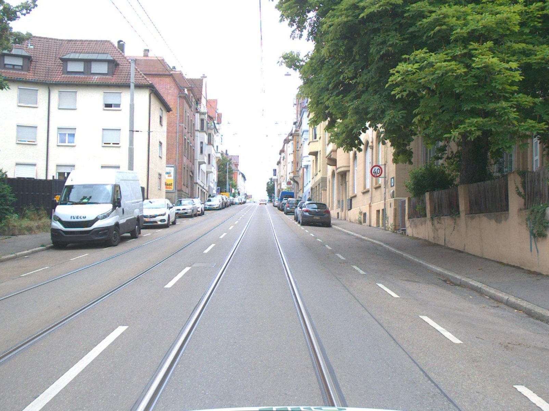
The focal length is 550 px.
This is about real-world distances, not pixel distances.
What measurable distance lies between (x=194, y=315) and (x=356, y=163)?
1186 inches

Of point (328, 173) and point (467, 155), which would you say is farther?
point (328, 173)

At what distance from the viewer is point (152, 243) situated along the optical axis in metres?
18.6

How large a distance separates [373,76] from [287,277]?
5907mm

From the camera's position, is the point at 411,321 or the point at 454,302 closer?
the point at 411,321

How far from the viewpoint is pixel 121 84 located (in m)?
43.5

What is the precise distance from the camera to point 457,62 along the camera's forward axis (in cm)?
1110

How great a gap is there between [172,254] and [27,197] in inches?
460

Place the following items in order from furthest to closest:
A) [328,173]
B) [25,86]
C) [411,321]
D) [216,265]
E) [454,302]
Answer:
[328,173], [25,86], [216,265], [454,302], [411,321]

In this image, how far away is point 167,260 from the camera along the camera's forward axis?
13.8 metres

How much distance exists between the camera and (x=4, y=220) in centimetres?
2192

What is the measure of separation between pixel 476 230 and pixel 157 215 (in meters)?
17.4

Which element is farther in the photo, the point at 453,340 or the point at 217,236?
the point at 217,236

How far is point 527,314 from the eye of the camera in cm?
864

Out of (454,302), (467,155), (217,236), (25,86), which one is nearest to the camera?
(454,302)

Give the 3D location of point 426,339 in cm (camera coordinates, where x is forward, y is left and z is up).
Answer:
(652, -178, -150)

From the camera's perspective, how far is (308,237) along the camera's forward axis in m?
22.6

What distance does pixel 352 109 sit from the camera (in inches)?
578

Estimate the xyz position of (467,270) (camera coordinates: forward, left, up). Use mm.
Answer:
(12600, -4395, -1401)

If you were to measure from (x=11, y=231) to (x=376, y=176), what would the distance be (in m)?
15.7

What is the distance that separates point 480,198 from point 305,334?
33.4 ft

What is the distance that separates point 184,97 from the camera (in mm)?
63740

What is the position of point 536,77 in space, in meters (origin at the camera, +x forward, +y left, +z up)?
(13.19, -6.25, 2.92)
